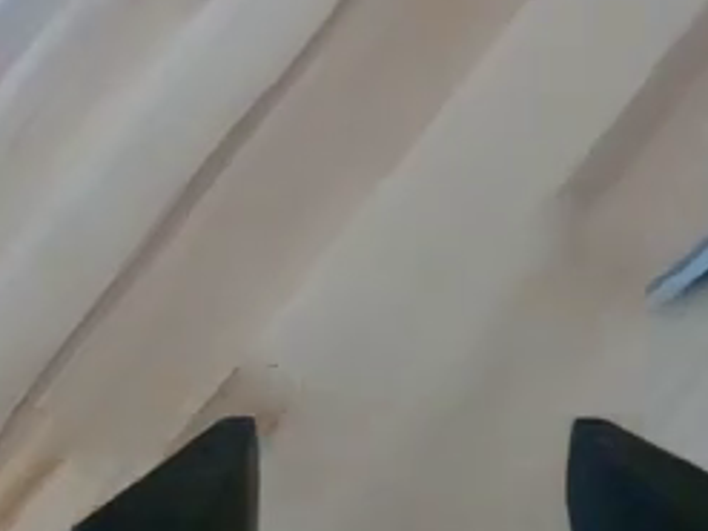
[request] Judging from the image, how far is pixel <428, 268> from pixel <262, 409>?
(A) 6.5 cm (B) 12.2 cm
[reply] A
[request] Depth of pixel <428, 268> from the viewer?
(A) 149.3 cm (B) 48.9 cm (C) 85.4 cm (D) 28.0 cm
[reply] D
[request] Tell me how far it is between pixel <546, 443> and pixel <21, 47>.
(A) 22.2 cm (B) 11.6 cm (C) 6.0 cm (D) 3.1 cm
[reply] A
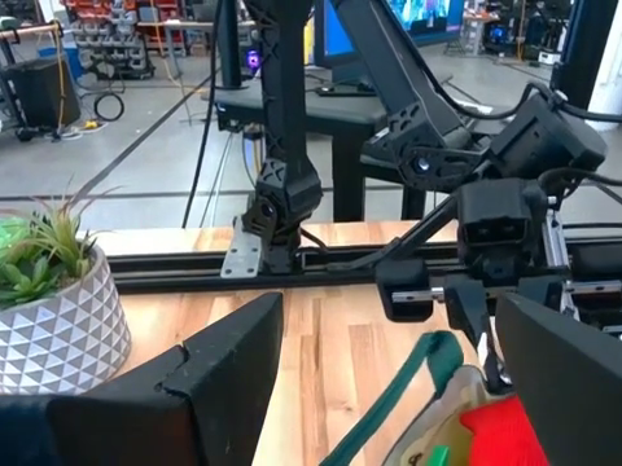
[request] Judging from the image, how far is pixel <236, 360> from pixel <187, 245>?
(A) 64.0 cm (B) 40.3 cm
[reply] A
[request] Depth of pixel <603, 209> from the viewer?
(A) 244.8 cm (B) 385.4 cm
[reply] A
[request] Tell me how far it is between pixel <603, 209> and pixel <23, 30>.
(A) 488.6 cm (B) 85.3 cm (C) 152.7 cm (D) 273.1 cm
[reply] A
